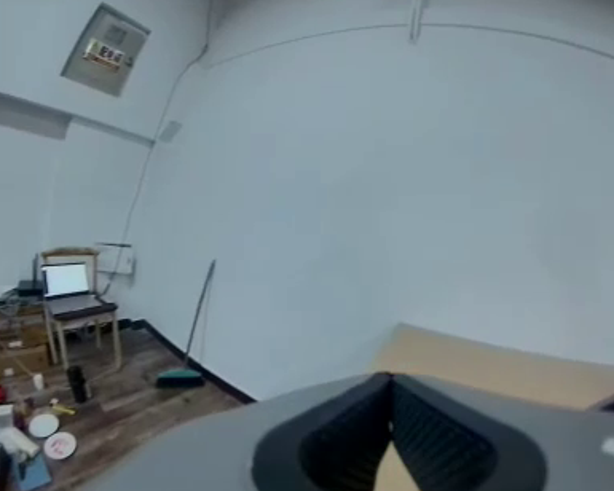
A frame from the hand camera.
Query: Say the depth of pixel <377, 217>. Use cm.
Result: 88.9
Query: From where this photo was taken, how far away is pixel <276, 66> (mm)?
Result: 1263
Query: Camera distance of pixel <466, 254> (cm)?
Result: 70.2
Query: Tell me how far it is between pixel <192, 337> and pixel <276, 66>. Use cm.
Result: 165.8
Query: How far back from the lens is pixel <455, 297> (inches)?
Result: 28.1
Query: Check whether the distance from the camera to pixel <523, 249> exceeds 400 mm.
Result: yes
